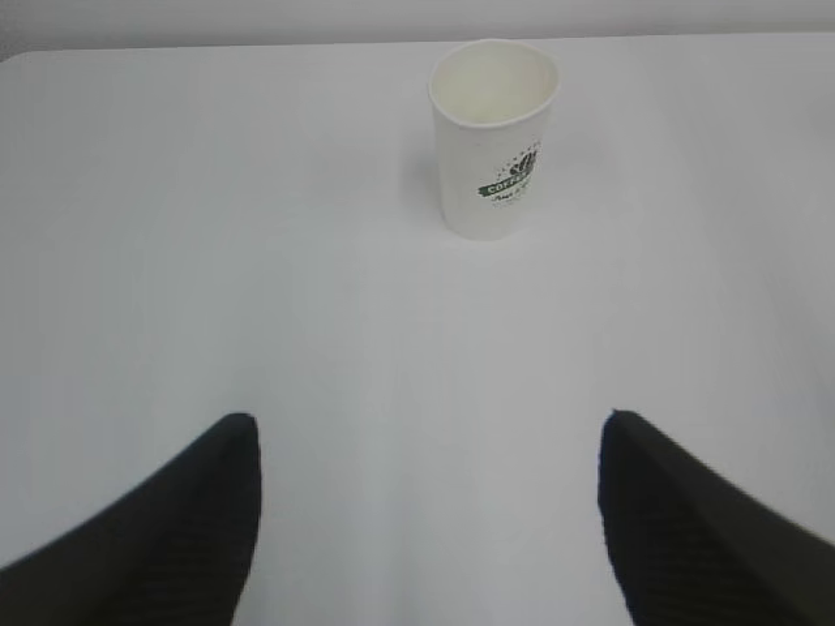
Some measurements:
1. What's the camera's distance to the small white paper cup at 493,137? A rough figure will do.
0.38 meters.
